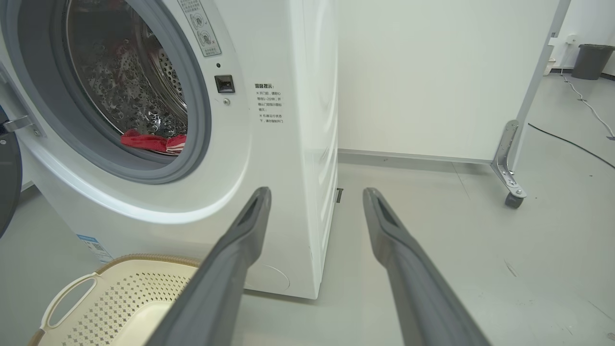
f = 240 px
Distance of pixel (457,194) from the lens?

Around 776 millimetres.

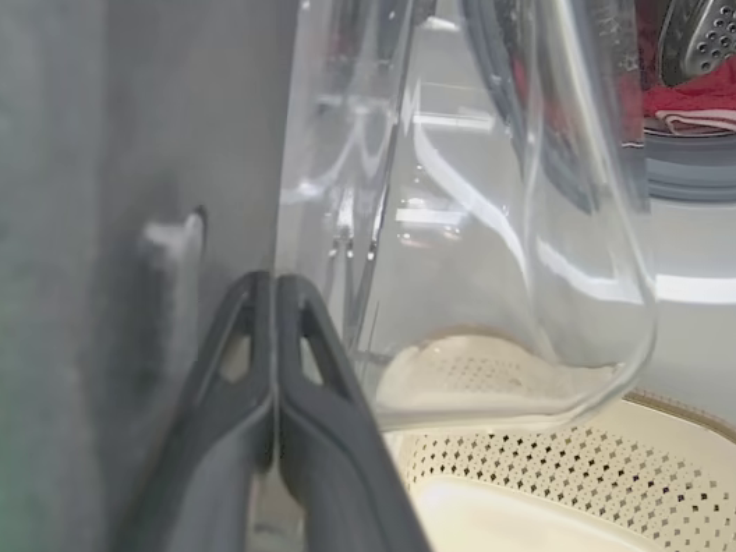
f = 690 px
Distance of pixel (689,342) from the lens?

Around 532 millimetres.

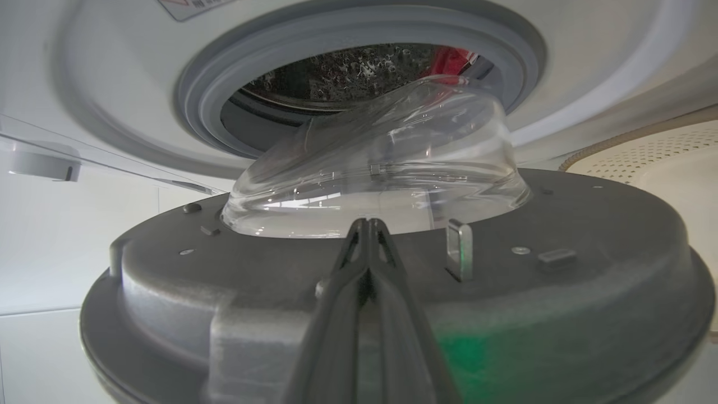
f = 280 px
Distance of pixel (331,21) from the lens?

Around 125 millimetres.

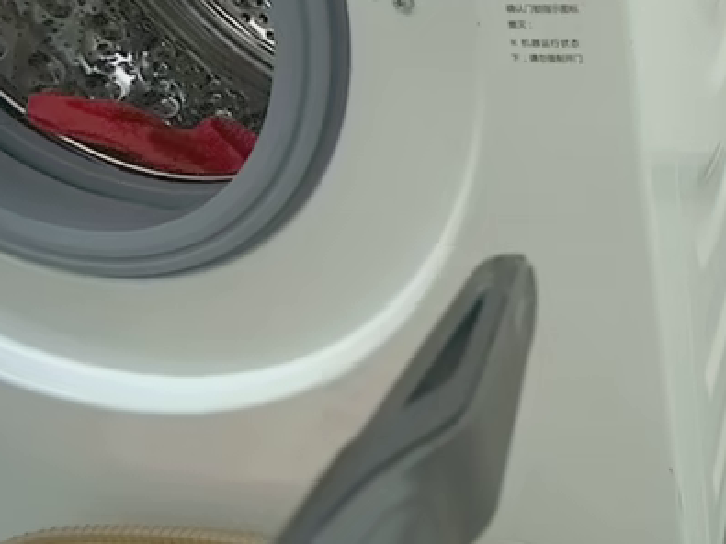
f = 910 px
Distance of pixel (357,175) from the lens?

Around 417 millimetres.

